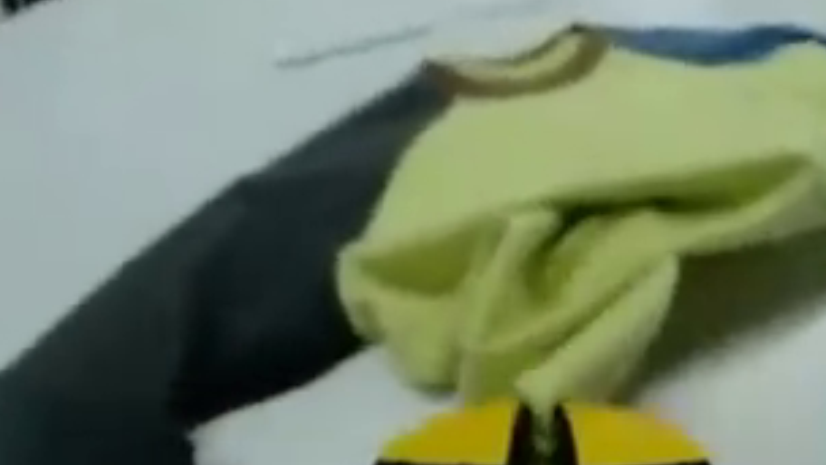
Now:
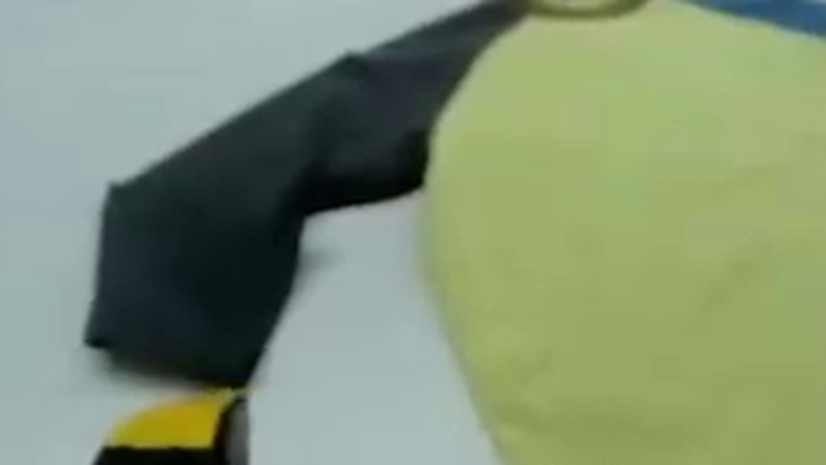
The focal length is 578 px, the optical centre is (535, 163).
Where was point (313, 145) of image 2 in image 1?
[201, 312]
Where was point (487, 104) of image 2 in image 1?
[411, 234]
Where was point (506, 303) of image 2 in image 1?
out of view
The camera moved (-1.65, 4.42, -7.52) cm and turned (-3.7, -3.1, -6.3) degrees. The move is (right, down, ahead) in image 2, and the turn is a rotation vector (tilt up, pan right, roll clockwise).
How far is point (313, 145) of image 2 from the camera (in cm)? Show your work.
In image 1: (201, 312)
Lens distortion: too large to triangulate
Depth by eye ≈ 29.9 cm
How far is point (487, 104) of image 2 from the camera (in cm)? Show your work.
In image 1: (411, 234)
Lens distortion: small
With the camera's turn undone = (411, 234) rotated by (3.7, 3.1, 6.3) degrees = (439, 184)
Disparity in y = 184 - 104 = 80 px
Pixels from centre = 184 - 163 = 21 px
Depth = (focal length * move down - pixels from centre * move ahead) / disparity = (578 * 4.42 - 21 * (-7.52)) / 80 = (2554.76 - (-157.92)) / 80 = 2712.68 / 80 = 33.9 cm
